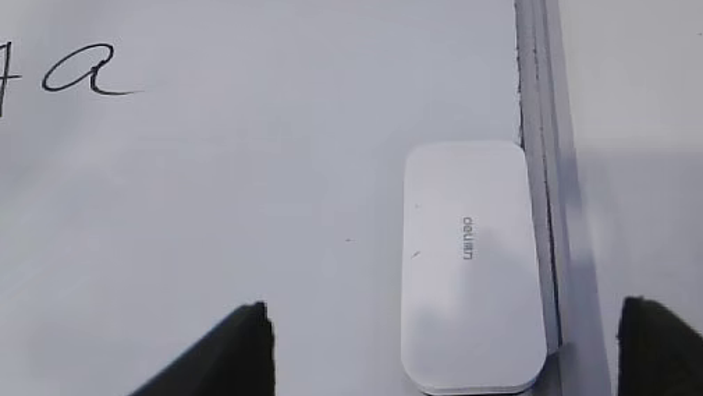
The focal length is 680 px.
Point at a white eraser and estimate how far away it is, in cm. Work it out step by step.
Location: (472, 265)
Endpoints: (403, 269), (538, 269)
Size in the image = 538 − 403 = 135 px
True size ≈ 6.2 cm
Distance from the camera = focal length × true size ÷ size in the image = 680 × 6.2 ÷ 135 = 31.2 cm
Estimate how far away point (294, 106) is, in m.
0.413
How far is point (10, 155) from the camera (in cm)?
40.3
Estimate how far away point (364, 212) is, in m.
0.364
